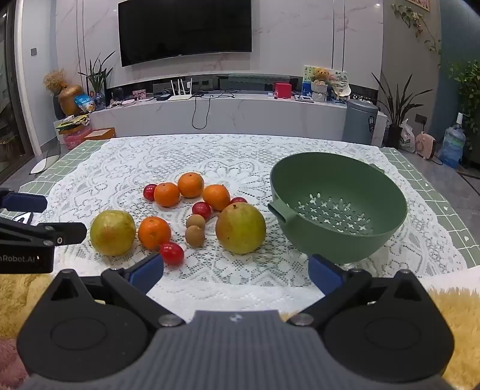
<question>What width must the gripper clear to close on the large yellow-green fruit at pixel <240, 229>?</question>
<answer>About 62 millimetres.</answer>
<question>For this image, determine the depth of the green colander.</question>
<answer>About 369 millimetres.</answer>
